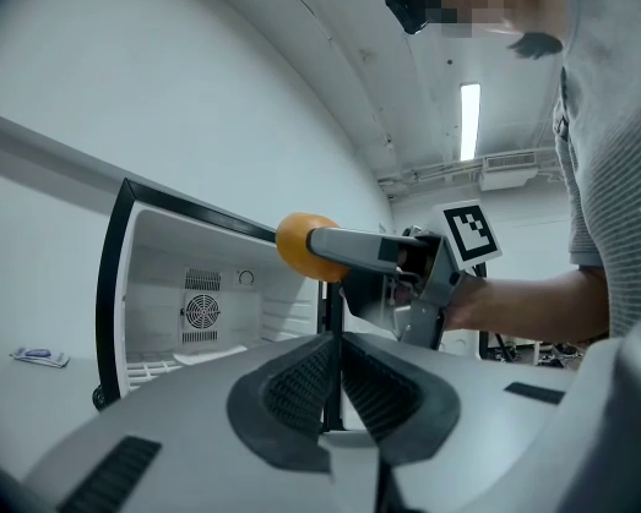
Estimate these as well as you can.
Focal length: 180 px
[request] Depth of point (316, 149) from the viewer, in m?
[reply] I'd say 1.574 m.
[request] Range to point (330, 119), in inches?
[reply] The depth is 72.7 in.
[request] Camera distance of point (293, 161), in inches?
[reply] Looks like 51.3 in.
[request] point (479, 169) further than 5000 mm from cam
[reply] No.
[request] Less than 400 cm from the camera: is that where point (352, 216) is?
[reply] Yes.
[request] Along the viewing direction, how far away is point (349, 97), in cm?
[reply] Looks like 164.7 cm.
